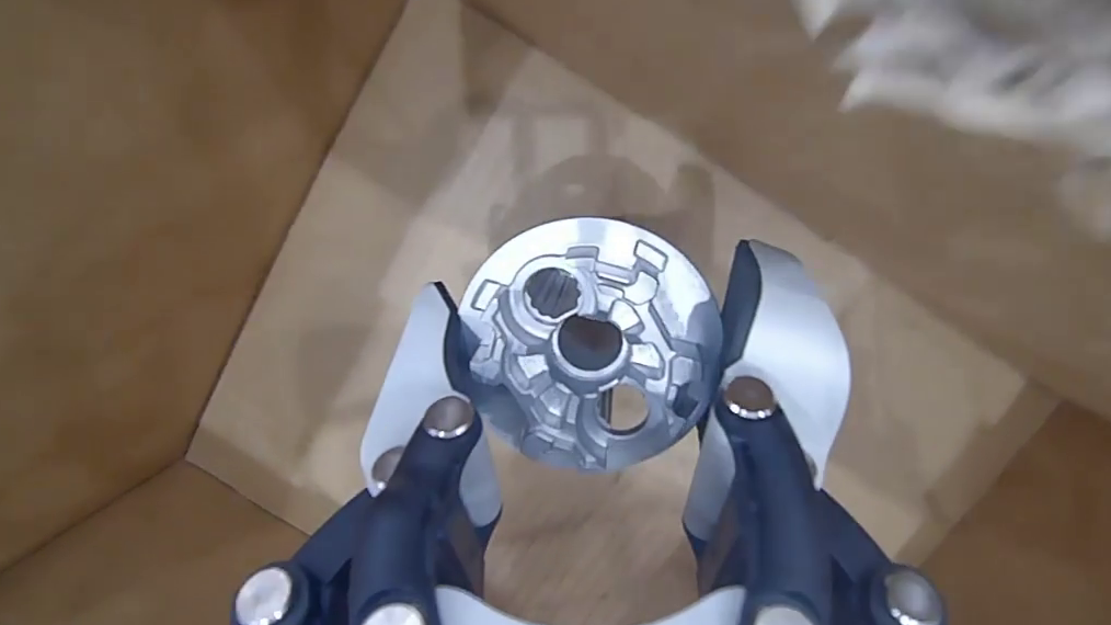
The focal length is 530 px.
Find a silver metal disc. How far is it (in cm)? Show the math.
Position in the image: (579, 314)
Endpoints: (575, 219), (613, 469)
Size in pixels = √((613 - 575)² + (469 - 219)²) = 253 px
Real size ≈ 5.5 cm
Depth = focal length × real size / size in pixels = 530 × 5.5 / 253 = 11.5 cm
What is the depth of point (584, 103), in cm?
19.0
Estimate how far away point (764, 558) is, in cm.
6.7
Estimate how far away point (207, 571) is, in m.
0.189
